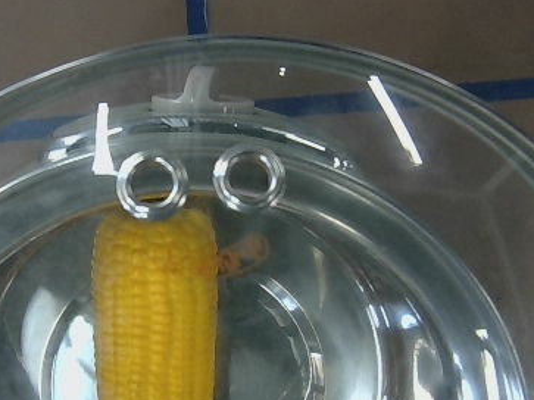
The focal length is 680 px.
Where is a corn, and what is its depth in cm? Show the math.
Pixel: (152, 266)
Edges: (94, 345), (213, 342)
Size in the image = √((213 − 94)² + (345 − 342)²) = 119 px
Real size ≈ 4.8 cm
Depth = focal length × real size / size in the image = 680 × 4.8 / 119 = 27.4 cm
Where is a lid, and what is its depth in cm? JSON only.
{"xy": [303, 208], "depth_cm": 24.0}
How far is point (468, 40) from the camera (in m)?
0.332
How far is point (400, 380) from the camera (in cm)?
27.9
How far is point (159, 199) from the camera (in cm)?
23.4
